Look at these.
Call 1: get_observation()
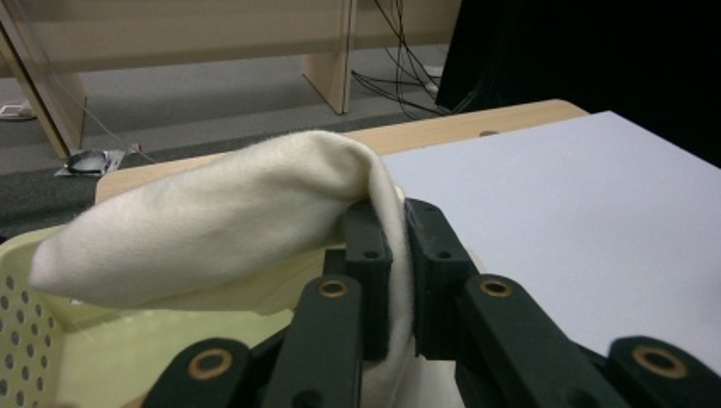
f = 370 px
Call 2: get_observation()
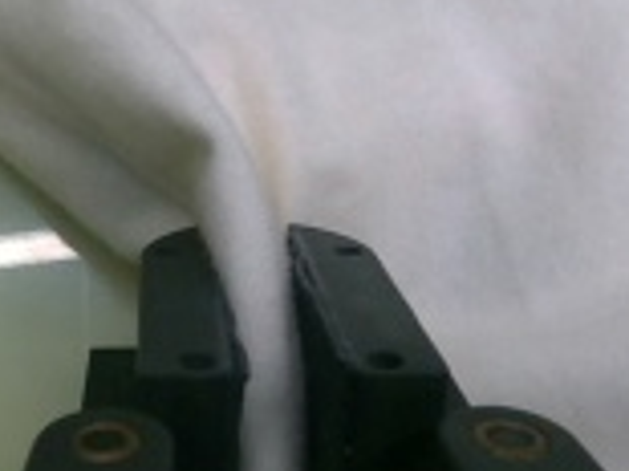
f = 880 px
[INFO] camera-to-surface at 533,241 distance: 4.8 inches
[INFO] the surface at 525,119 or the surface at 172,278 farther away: the surface at 525,119
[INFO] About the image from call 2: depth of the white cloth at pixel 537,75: 5.2 inches
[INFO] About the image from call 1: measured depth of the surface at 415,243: 3.4 inches
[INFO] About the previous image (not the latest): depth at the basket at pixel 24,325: 8.9 inches
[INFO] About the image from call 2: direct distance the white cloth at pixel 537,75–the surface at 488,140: 0.6 inches
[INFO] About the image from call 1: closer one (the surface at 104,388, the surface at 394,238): the surface at 394,238
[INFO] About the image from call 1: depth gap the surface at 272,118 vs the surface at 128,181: 57.5 inches
